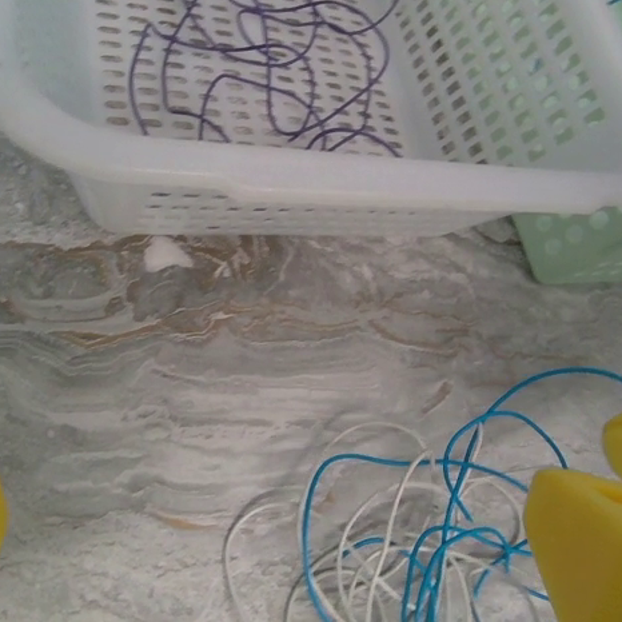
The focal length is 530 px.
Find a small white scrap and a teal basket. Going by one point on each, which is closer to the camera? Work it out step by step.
Small white scrap: at (164, 254), depth ≈ 23.6 cm
Teal basket: at (613, 244), depth ≈ 26.1 cm
Depths: 23.6 < 26.1
Closer: small white scrap
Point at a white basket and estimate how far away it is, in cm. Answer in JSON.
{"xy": [523, 104], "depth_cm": 26.0}
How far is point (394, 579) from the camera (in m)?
0.216
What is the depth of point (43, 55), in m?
0.179
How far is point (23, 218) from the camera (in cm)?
22.0
